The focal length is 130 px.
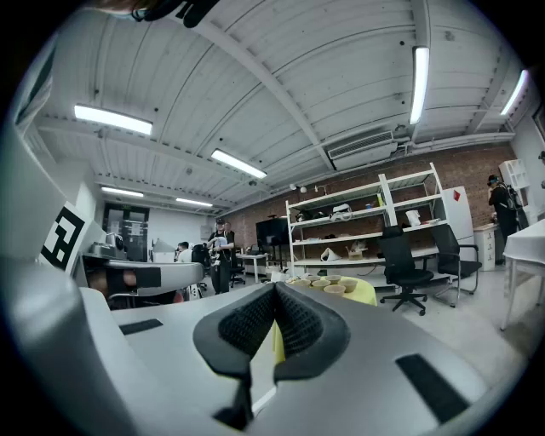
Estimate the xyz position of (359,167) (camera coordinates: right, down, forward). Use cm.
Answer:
(195.2, -126.1, 259.4)

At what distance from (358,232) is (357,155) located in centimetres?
167.5

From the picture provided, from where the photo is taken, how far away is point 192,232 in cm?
549.7

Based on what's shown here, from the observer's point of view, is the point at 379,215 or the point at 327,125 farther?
the point at 379,215

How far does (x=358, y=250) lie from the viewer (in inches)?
82.30

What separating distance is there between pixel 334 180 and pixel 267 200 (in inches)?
87.06

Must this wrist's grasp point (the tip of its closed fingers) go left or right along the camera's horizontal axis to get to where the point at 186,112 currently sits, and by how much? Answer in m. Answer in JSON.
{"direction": "left", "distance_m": 1.346}

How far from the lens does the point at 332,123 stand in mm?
1866

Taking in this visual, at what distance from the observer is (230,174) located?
3061 mm

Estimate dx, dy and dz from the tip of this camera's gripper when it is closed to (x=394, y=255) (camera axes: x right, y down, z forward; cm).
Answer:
(174.9, 46.0, 136.8)

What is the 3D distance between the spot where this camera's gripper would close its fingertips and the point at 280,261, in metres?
3.43

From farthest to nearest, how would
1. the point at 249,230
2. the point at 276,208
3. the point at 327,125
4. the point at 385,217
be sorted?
the point at 249,230
the point at 276,208
the point at 385,217
the point at 327,125

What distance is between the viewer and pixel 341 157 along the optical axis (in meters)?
2.42

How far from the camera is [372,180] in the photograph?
2.53 meters

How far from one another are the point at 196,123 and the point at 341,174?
3.29 meters

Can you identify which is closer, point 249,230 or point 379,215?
point 379,215

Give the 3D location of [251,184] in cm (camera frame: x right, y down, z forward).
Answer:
(-61.4, -91.3, 311.1)

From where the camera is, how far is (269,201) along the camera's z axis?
431.1cm

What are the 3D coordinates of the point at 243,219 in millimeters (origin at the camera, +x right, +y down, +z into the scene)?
(-1278, -69, 5007)

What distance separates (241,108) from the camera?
5.018ft

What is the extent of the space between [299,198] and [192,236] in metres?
5.17

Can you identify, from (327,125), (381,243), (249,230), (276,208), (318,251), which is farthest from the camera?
(249,230)

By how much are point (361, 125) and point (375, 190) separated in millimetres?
1312

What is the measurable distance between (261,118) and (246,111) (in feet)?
0.86

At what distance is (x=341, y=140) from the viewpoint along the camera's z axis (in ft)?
7.47

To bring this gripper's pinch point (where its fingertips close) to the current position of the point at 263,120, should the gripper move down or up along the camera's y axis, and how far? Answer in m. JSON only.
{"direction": "up", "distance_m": 1.704}

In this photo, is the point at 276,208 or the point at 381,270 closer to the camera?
the point at 381,270
